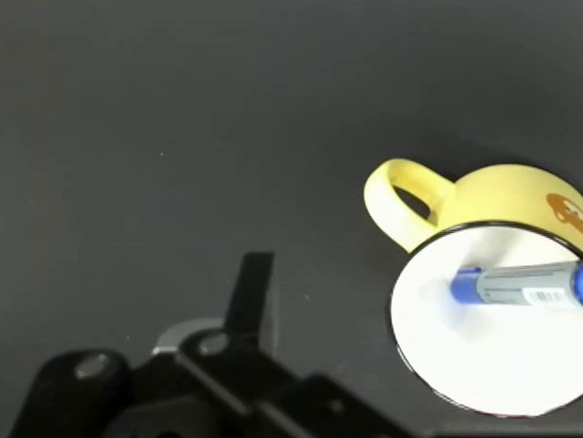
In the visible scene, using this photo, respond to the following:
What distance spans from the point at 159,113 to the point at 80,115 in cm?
5.5

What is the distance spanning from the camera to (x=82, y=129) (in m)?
0.430

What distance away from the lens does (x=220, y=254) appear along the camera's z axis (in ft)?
1.420

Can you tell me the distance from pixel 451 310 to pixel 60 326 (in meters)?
0.315

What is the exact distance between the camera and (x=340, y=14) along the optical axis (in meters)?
0.344

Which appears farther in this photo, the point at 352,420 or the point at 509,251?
the point at 509,251

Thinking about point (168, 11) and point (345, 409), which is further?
point (168, 11)

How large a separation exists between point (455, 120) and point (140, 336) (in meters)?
0.268

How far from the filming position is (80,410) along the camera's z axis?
101mm

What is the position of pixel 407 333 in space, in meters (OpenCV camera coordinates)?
(0.052, 0.050, 0.303)

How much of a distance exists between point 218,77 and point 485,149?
15.1 centimetres

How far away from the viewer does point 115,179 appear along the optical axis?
0.437 metres

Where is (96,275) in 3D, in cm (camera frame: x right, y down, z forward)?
(-13.1, 3.8, 47.7)

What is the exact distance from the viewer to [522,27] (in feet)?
1.036

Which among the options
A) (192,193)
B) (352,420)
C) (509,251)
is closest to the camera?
(352,420)

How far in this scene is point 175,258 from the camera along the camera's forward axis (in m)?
0.447

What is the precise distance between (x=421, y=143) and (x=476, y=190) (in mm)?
54

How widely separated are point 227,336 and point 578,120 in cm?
26.2

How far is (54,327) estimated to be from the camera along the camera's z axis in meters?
0.512

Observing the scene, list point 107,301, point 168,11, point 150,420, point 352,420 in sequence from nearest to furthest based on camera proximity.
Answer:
point 352,420 → point 150,420 → point 168,11 → point 107,301

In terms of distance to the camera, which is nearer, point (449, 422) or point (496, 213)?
point (496, 213)

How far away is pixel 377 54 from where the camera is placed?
1.134ft

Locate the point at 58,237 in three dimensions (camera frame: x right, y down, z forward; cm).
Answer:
(-15.5, 1.2, 47.4)
